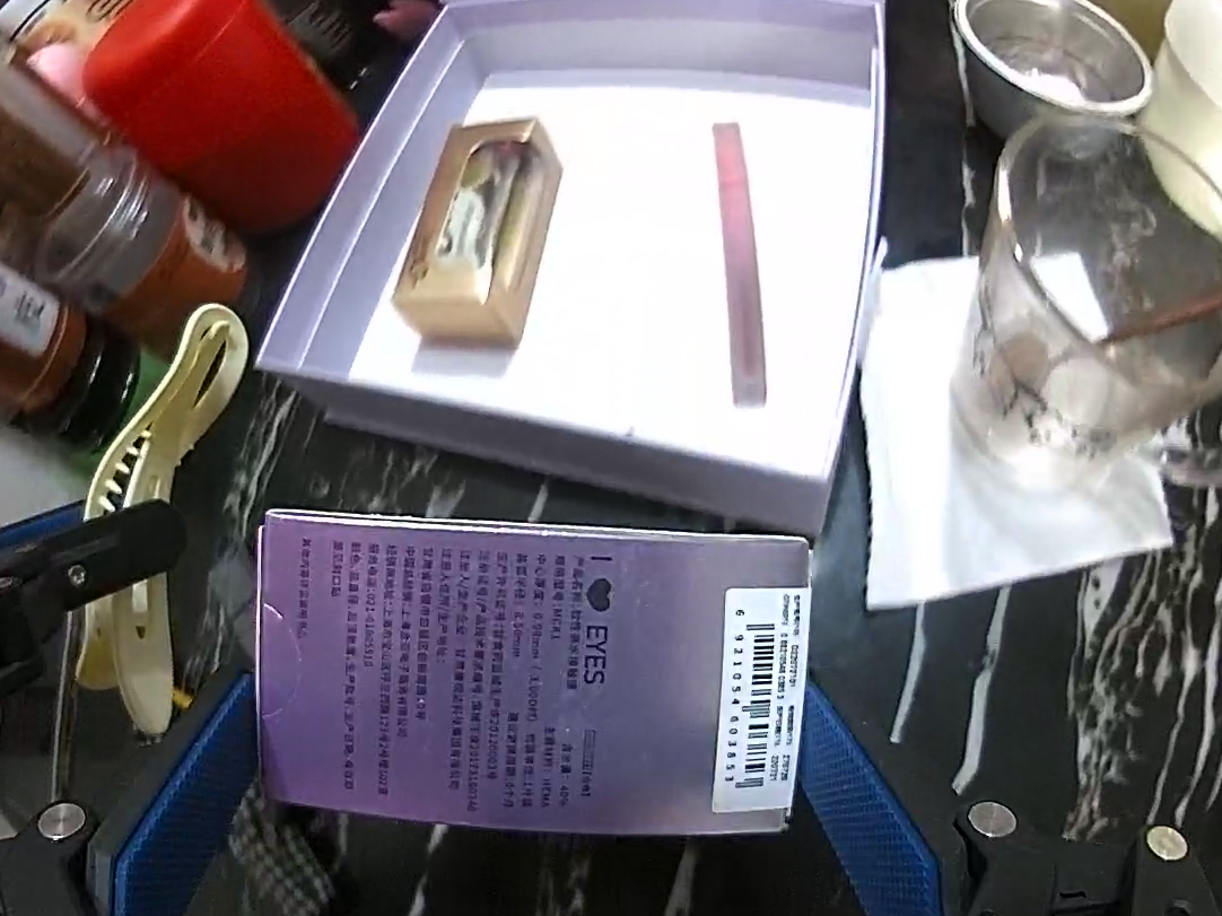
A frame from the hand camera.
**Question:** How broad is the gold box at (482, 226)?
**Answer:** The gold box at (482, 226): about 2.1 inches.

**Question:** Give the 3D distance separating the red canister at (193, 73) and the purple carton at (451, 674).
**Answer:** Around 12.0 inches, point to point.

